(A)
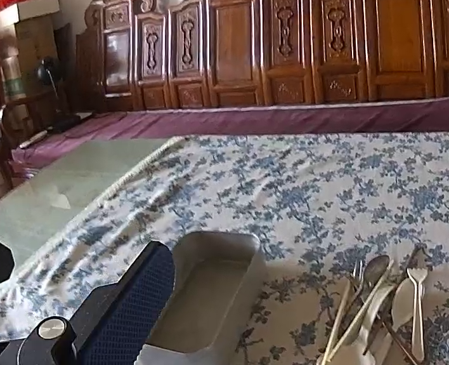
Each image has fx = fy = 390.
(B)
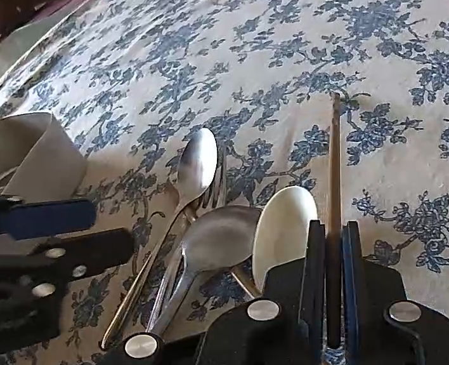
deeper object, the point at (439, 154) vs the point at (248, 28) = The point at (248, 28)
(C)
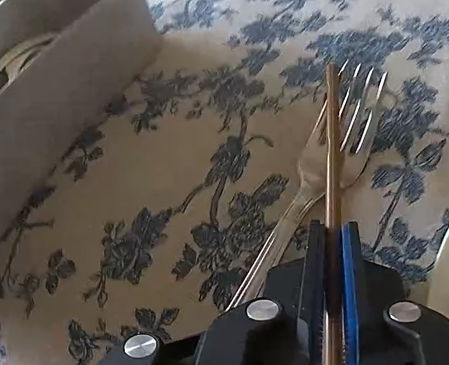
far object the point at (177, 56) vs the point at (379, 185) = The point at (177, 56)
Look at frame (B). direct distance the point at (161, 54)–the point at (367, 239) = 33 centimeters
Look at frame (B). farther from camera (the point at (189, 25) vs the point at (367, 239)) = The point at (189, 25)
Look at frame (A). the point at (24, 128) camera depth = 186 centimeters
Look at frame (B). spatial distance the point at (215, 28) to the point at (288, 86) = 17 centimeters
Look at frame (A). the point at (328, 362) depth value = 34 centimeters
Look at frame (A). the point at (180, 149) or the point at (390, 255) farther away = The point at (180, 149)
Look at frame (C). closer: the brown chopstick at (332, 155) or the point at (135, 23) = The brown chopstick at (332, 155)
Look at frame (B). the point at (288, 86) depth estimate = 29 centimeters
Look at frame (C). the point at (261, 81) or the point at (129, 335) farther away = The point at (261, 81)
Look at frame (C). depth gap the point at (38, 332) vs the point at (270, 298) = 6 centimeters
